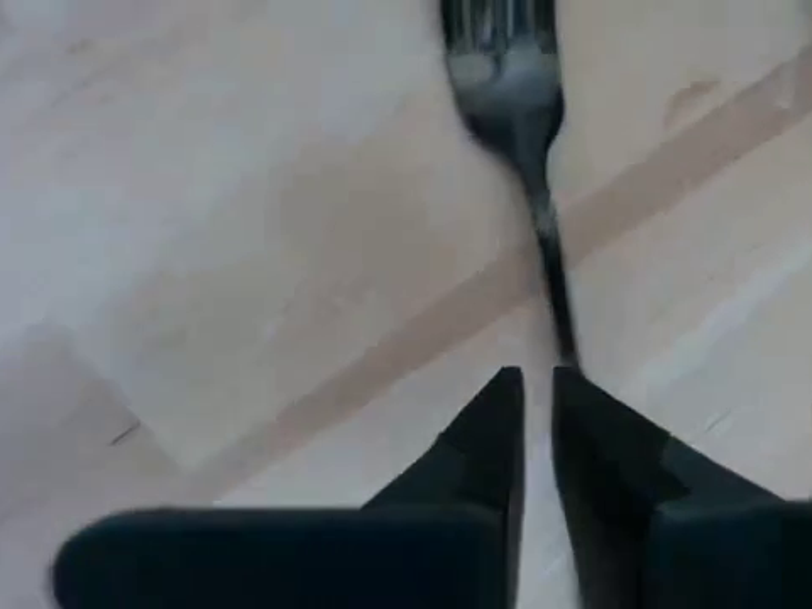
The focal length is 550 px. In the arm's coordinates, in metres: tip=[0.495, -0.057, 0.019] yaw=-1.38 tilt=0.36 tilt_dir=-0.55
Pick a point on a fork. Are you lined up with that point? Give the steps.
Fork: pixel (511, 117)
Spot straight below the gripper: (496, 371)
Offset right in the picture ≈ 0.001 m
Offset up in the picture ≈ 0.060 m
Picture right, in the arm's axes = (cos(yaw), sin(yaw)) = (cos(-1.38), sin(-1.38)) = (0.190, -0.982)
Picture up, in the arm's axes = (-sin(yaw), cos(yaw)) = (0.982, 0.190)
Move = offset right * picture right + offset up * picture up = 0.001 * (0.190, -0.982) + 0.060 * (0.982, 0.190) = (0.059, 0.010) m
Target = tip + move = (0.495, -0.057) + (0.059, 0.010) = (0.554, -0.047) m
Distance to move = sqrt(0.059^2 + 0.010^2) = 0.060 m
Lined up (within 0.02 m)? 0.060 >= 0.02, so no
